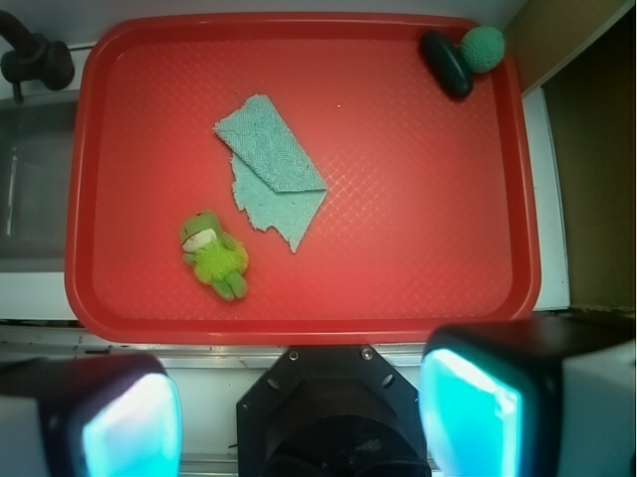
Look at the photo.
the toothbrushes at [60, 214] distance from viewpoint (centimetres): toothbrushes not visible
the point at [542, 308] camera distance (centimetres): 28.1
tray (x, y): [428, 199]
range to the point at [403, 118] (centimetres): 29.1
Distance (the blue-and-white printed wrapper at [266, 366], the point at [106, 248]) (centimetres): not in the image
